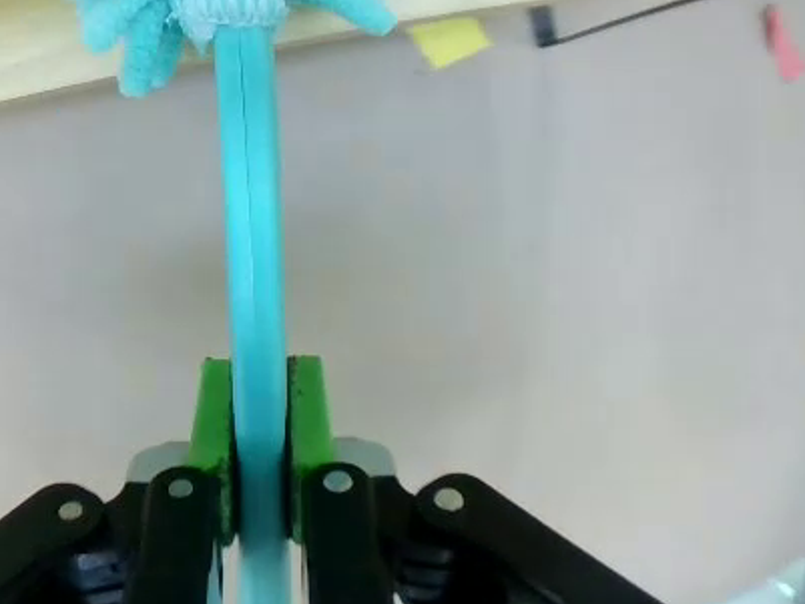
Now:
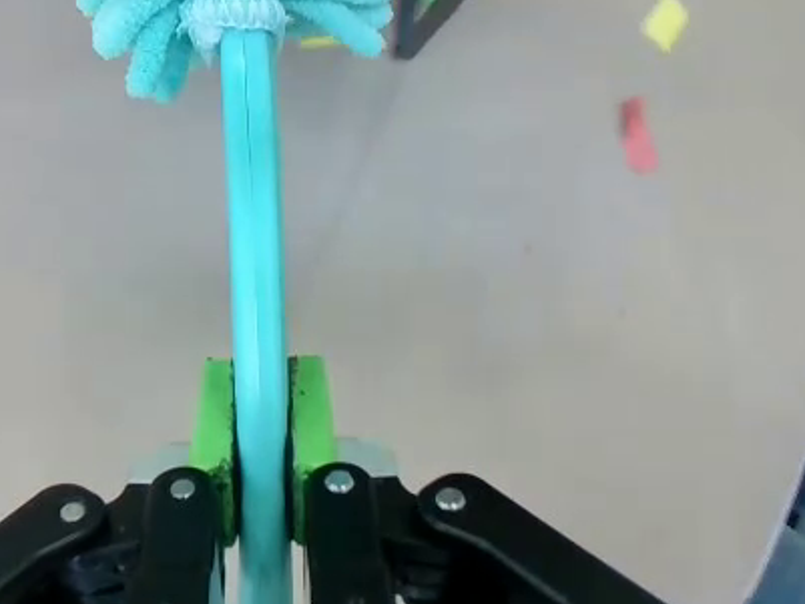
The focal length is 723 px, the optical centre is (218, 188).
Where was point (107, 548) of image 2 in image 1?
on the gripper
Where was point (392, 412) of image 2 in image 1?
[639, 424]
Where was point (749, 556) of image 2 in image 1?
out of view
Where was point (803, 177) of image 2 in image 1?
out of view
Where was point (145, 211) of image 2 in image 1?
[320, 329]
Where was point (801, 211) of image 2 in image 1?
out of view
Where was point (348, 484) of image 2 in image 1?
on the gripper
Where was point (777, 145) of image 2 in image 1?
out of view
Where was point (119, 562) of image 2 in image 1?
on the gripper
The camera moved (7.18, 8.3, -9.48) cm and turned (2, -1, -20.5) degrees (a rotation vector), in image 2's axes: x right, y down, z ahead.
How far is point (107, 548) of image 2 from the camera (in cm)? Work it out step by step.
Same point in image 1: it moves with the camera, so can't triangulate
Depth: about 9.5 cm
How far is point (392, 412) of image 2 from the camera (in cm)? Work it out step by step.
Same point in image 1: (639, 424)
Lens distortion: too large to triangulate
Depth: about 43.7 cm
